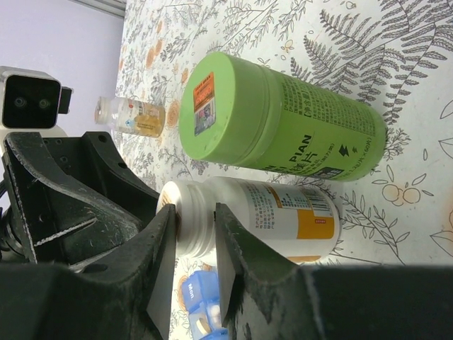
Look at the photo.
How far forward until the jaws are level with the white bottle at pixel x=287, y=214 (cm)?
1.1 centimeters
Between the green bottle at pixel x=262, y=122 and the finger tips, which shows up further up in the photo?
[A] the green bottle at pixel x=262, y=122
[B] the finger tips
A
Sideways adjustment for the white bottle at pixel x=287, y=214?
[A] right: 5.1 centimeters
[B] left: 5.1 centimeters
A
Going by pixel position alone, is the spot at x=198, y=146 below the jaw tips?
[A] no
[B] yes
A
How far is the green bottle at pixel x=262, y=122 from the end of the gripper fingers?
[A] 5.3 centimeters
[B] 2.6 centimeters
A
